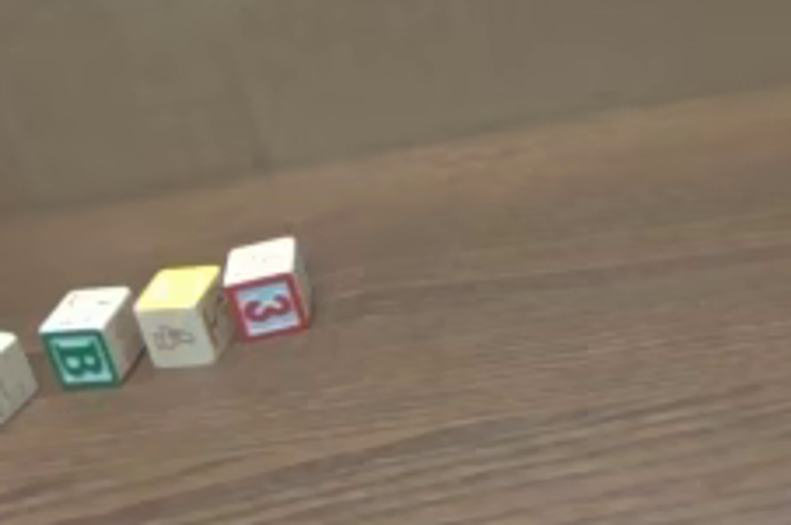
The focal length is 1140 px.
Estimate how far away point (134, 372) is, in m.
0.486
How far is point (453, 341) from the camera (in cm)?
46.0
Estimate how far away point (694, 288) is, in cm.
45.6
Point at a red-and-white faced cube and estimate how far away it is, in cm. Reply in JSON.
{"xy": [271, 292], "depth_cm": 48.0}
